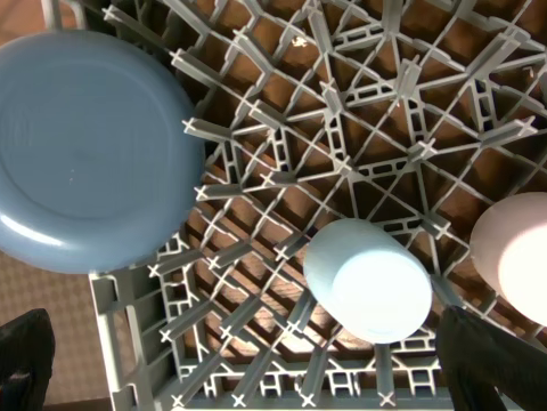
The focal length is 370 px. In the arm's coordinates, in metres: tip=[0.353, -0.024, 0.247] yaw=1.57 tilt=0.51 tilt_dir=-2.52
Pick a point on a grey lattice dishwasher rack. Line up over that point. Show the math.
Grey lattice dishwasher rack: pixel (169, 301)
Where the gripper would land: (324, 250)
Gap right in the picture ≈ -0.165 m
Gap up in the picture ≈ -0.072 m
Picture right, in the arm's axes = (cos(yaw), sin(yaw)) = (cos(1.57), sin(1.57)) = (0.001, 1.000)
Picture up, in the arm's axes = (-sin(yaw), cos(yaw)) = (-1.000, 0.001)
Move = gap right × picture right + gap up × picture up = -0.165 × (0.001, 1.000) + (-0.072) × (-1.000, 0.001) = (0.072, -0.165) m
New position = tip + move = (0.353, -0.024) + (0.072, -0.165) = (0.425, -0.189) m
Length of the move = √(0.072² + (-0.165)²) = 0.180 m
Lined up to begin with (within 0.02 m)? 0.180 ≥ 0.02, so no
